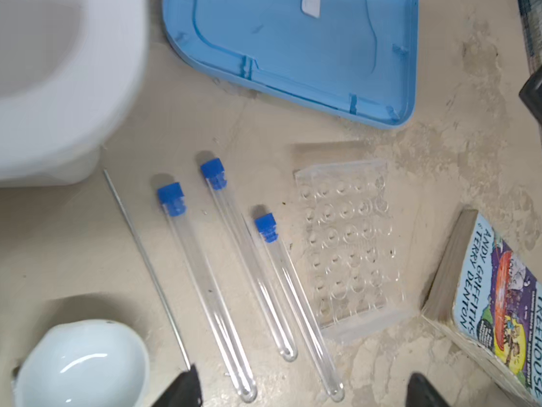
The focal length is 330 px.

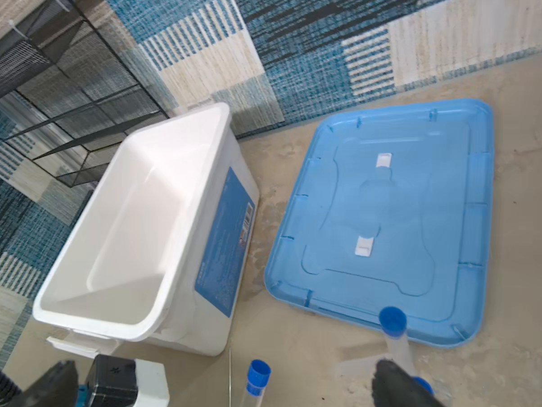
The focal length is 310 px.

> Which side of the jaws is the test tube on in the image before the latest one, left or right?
Left.
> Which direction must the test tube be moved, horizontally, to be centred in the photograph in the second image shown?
Left.
